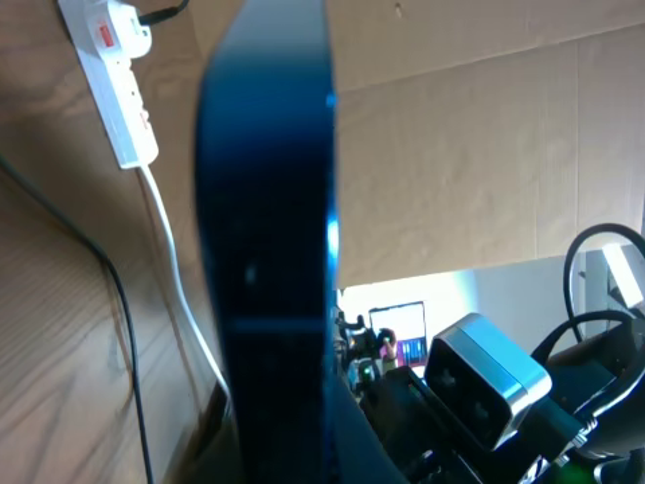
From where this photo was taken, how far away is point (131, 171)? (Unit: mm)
466mm
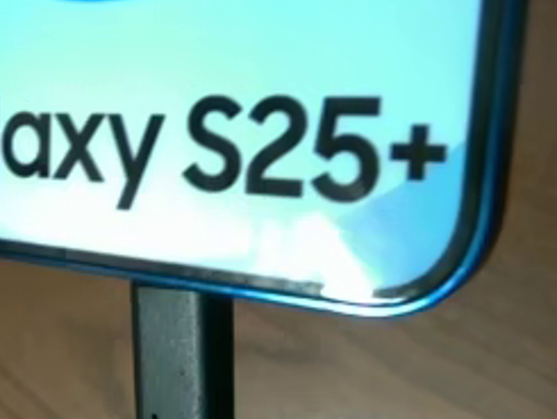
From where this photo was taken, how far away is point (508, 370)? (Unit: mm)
240mm
